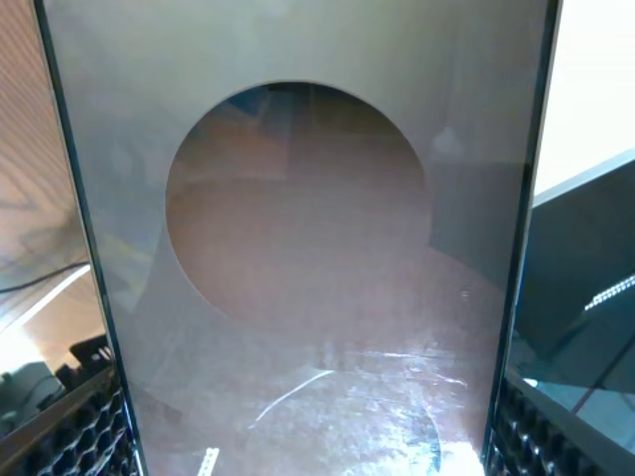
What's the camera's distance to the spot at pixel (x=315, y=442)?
3.6 inches
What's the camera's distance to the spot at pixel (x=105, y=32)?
2.5 inches
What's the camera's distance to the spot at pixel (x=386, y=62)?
2.5 inches
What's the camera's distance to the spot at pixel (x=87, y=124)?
2.7 inches
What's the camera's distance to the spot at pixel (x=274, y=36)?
2.4 inches
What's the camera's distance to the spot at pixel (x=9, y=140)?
13.3 inches
